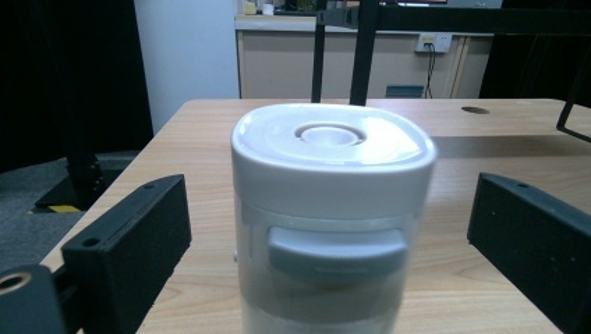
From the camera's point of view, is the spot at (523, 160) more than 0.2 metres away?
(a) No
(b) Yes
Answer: (b)
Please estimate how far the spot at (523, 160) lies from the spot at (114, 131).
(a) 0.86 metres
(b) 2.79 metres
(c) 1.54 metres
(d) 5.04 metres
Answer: (c)
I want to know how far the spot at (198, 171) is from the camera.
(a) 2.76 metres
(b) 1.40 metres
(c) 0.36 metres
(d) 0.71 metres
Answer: (c)
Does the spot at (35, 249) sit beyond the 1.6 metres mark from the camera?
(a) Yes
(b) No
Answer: (b)
